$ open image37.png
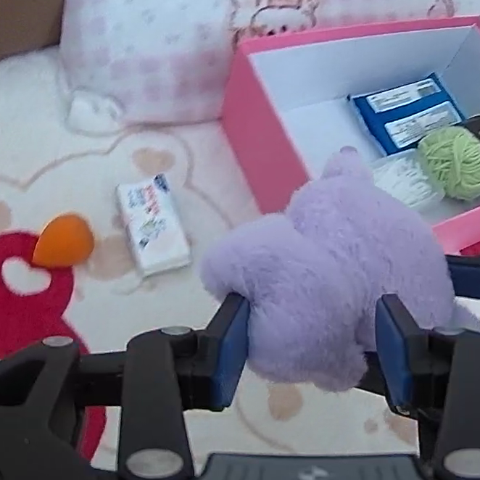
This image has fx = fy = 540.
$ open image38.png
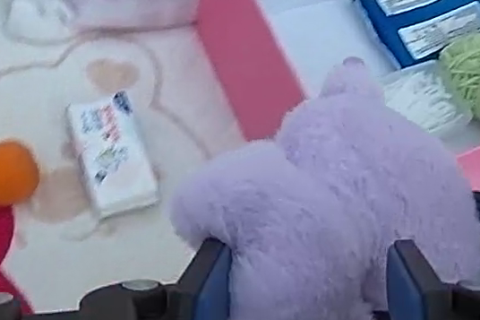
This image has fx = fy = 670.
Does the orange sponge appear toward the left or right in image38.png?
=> left
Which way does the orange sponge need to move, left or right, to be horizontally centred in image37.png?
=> right
